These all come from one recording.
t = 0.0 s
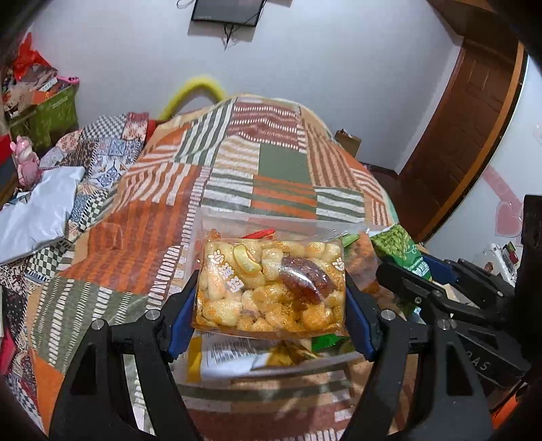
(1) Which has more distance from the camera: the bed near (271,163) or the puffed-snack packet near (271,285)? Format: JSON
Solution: {"estimate": "bed"}
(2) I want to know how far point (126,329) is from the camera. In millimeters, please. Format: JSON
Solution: {"estimate_mm": 61}
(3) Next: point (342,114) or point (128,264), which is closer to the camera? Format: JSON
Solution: {"estimate": "point (128,264)"}
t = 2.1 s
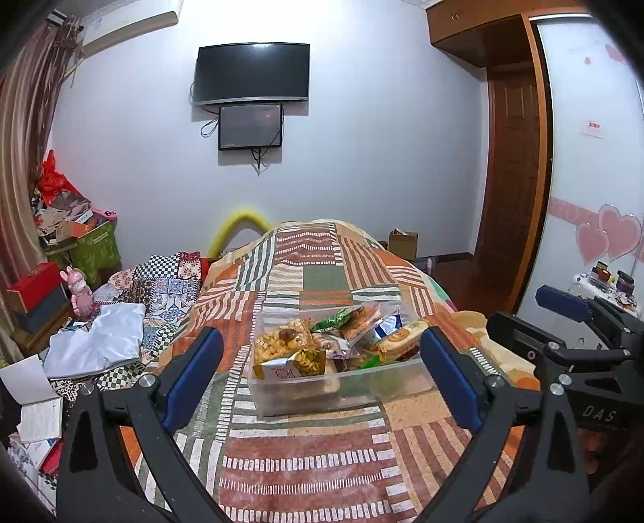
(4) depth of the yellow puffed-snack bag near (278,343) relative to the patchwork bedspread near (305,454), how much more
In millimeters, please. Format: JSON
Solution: {"estimate_mm": 71}
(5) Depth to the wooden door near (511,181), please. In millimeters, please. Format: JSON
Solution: {"estimate_mm": 1586}
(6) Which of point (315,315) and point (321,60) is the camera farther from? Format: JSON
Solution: {"estimate": "point (321,60)"}
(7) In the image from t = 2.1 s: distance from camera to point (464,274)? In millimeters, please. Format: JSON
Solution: {"estimate_mm": 2038}
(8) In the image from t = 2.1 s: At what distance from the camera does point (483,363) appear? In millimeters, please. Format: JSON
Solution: {"estimate_mm": 328}
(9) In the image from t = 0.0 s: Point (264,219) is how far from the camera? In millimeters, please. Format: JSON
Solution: {"estimate_mm": 226}
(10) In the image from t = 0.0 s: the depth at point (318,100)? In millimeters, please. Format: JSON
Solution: {"estimate_mm": 1374}
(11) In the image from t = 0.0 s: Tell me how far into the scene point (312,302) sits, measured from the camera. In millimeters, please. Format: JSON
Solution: {"estimate_mm": 87}
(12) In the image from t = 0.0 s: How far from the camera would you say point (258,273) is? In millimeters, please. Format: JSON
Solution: {"estimate_mm": 91}
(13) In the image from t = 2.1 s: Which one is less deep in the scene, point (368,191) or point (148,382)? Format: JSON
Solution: {"estimate": "point (148,382)"}
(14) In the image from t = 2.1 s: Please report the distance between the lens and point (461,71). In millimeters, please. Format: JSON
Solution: {"estimate_mm": 1509}
